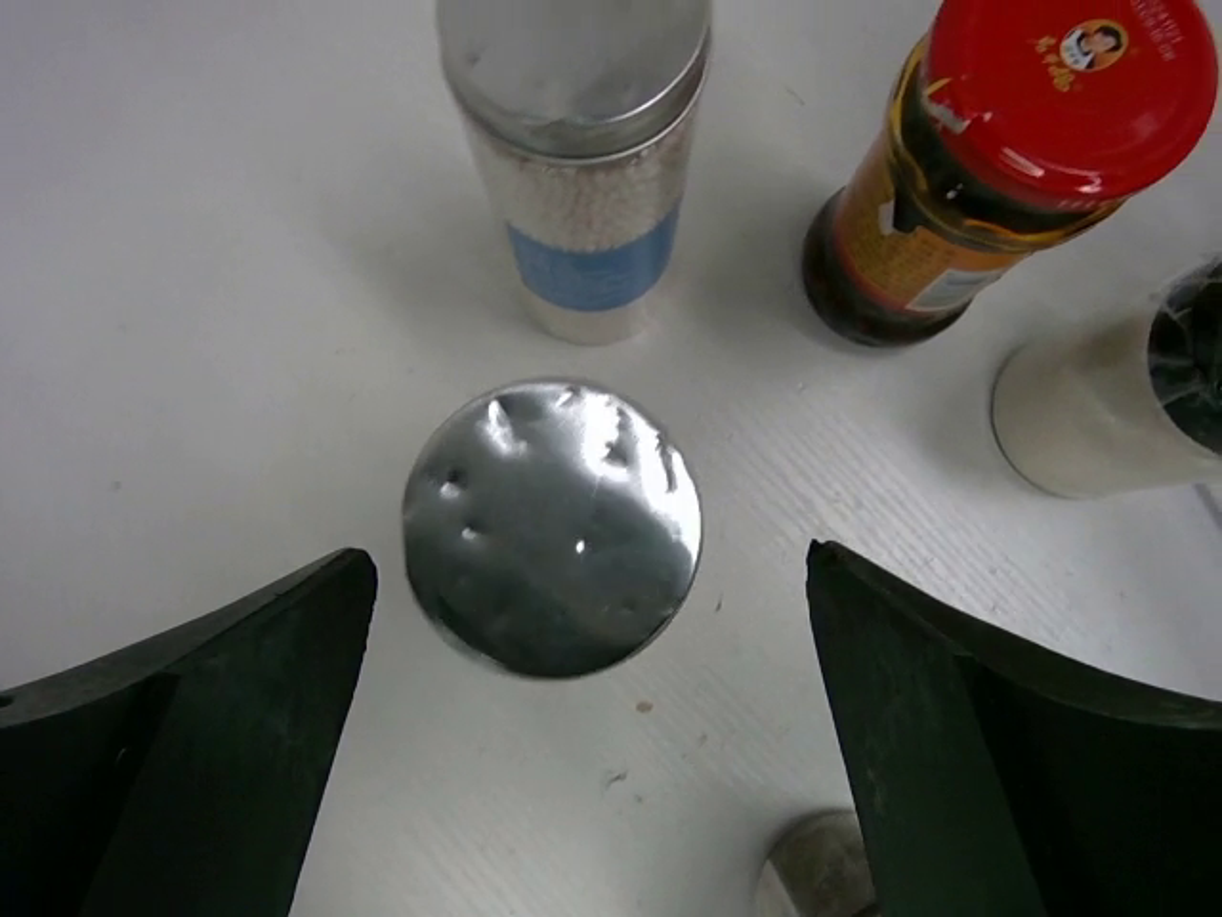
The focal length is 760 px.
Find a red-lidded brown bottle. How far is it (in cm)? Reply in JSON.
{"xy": [1012, 172], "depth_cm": 16.7}
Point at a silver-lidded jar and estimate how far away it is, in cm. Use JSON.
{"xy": [552, 528], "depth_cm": 13.8}
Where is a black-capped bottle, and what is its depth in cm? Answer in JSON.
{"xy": [1098, 402], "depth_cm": 23.0}
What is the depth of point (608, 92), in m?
0.15
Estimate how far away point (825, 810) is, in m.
0.28
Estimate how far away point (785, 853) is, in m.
0.26
